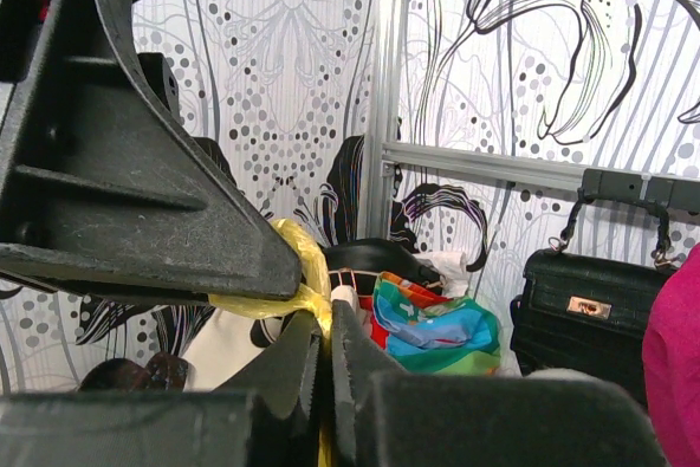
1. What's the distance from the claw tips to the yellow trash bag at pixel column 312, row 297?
18 mm
